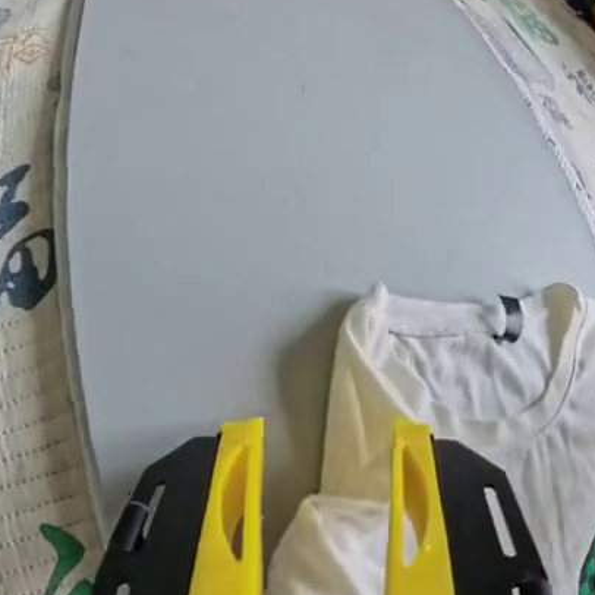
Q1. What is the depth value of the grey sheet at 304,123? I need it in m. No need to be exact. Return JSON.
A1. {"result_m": 0.28}

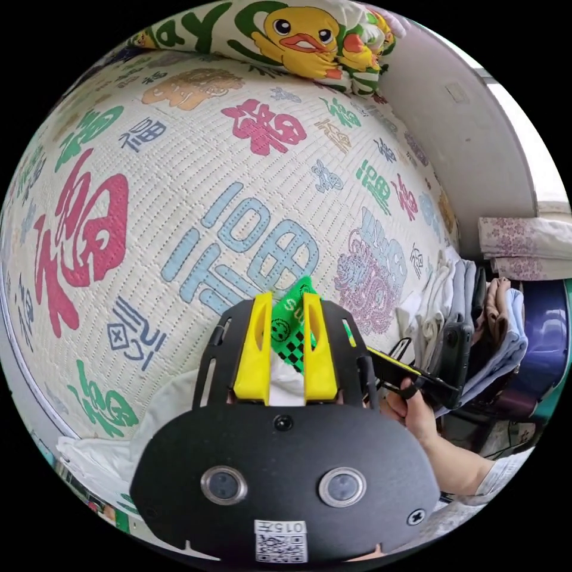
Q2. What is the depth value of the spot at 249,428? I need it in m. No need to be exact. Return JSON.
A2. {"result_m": 0.04}

